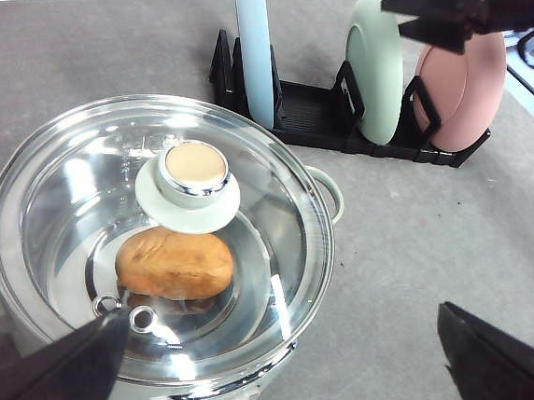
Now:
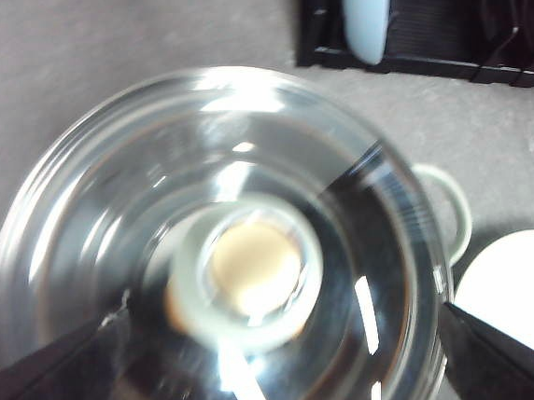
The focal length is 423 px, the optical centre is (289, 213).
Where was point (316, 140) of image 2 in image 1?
[232, 147]
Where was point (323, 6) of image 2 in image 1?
[230, 88]
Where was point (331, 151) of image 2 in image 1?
[243, 155]
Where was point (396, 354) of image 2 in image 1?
[301, 280]
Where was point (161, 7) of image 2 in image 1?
[109, 95]
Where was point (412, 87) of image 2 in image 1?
[301, 153]
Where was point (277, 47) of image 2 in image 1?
hidden
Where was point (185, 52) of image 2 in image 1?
hidden
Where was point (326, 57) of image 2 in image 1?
hidden
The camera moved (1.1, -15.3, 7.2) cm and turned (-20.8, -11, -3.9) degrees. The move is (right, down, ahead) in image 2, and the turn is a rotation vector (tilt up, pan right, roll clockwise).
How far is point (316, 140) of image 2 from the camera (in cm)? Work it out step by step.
Match in image 1: (232, 147)
Lens distortion: small
Corrected for the turn = (232, 147) rotated by (20.8, 11, 3.9) degrees = (323, -29)
Disparity in y = -29 - 140 = -169 px
Pixels from centre = -29 - 213 = -242 px
Depth = (focal length × move down - pixels from centre × move ahead) / disparity = (423 × (-15.3) - (-242) × 7.2) / (-169) = (-6471.9 - (-1742.4)) / (-169) = -4729.5 / (-169) = 28.0 cm
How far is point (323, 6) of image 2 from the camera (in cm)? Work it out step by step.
Match in image 1: (230, 88)
Lens distortion: small
Corrected for the turn = (230, 88) rotated by (20.8, 11, 3.9) degrees = (325, -109)
Disparity in y = -109 - 6 = -115 px
Pixels from centre = -109 - 213 = -322 px
Depth = (focal length × move down - pixels from centre × move ahead) / disparity = (423 × (-15.3) - (-322) × 7.2) / (-115) = (-6471.9 - (-2318.4)) / (-115) = -4153.5 / (-115) = 36.1 cm
